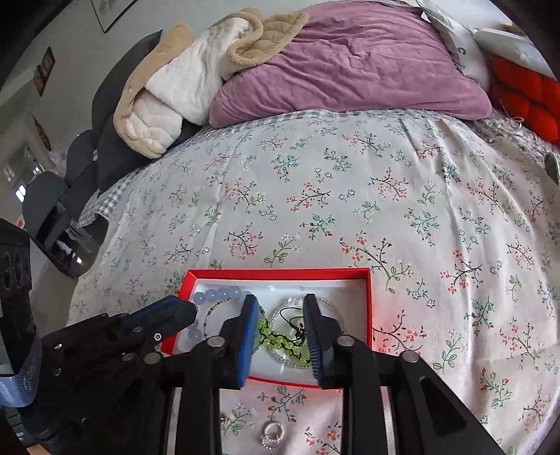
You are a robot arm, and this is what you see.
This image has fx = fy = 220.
(1) Let me know the depth of the surface at (351,354).
Solution: About 6.9cm.
(2) Which is nearer in depth, the surface at (210,312) or the surface at (139,302)?
Solution: The surface at (210,312).
(3) Does the surface at (458,207) lie beyond 10cm of the camera? Return a boolean.
Solution: True
(4) Find the real distance, not the image one, between the surface at (458,207) and the surface at (261,384).
Solution: About 30.9cm.
(5) Figure out whether the surface at (266,259) or the surface at (156,120) is nearer the camera.
Solution: The surface at (266,259).
